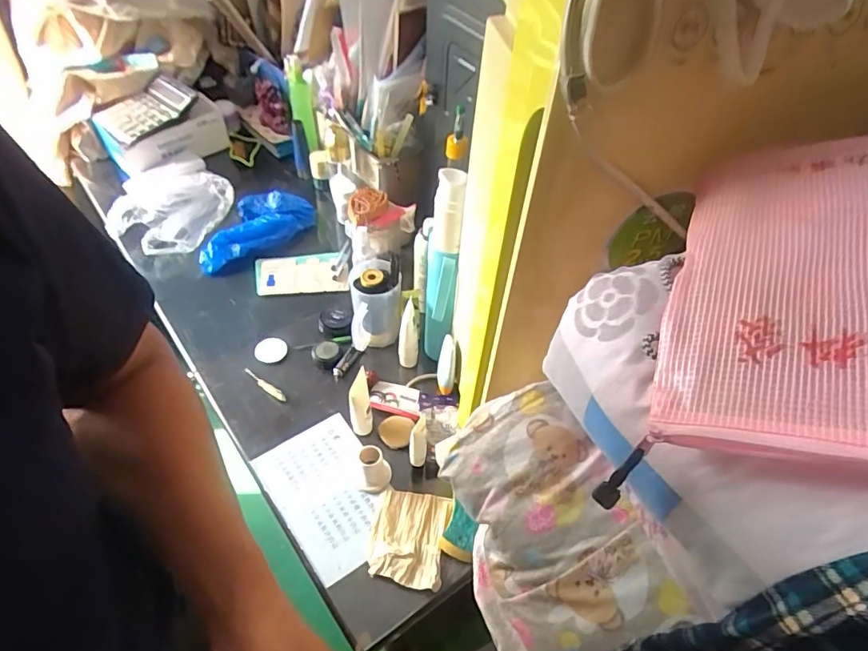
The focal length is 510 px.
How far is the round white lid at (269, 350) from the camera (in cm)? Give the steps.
Edges: (253, 351), (288, 351)
True size ≈ 5.5 cm
Size in pixels = 288 − 253 = 35 px
Depth = focal length × true size ÷ size in pixels = 510 × 5.5 ÷ 35 = 80.1 cm
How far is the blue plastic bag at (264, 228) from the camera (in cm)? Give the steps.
Edges: (198, 259), (315, 210)
True size ≈ 23.6 cm
Size in pixels = √((315 − 198)² + (259 − 210)²) = 127 px
Depth = focal length × true size ÷ size in pixels = 510 × 23.6 ÷ 127 = 94.8 cm
